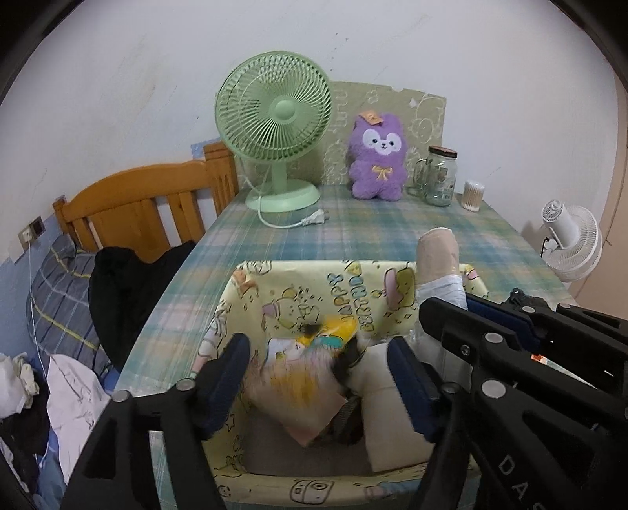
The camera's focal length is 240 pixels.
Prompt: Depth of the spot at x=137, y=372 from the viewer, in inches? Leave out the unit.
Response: 7.6

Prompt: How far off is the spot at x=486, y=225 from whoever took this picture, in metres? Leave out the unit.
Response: 0.445

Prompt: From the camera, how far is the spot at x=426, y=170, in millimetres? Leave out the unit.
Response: 486

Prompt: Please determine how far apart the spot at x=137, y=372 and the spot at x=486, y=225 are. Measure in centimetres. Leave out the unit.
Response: 67.4

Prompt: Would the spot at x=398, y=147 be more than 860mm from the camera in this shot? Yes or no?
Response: no

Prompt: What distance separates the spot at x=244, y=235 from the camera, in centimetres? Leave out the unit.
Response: 41.1

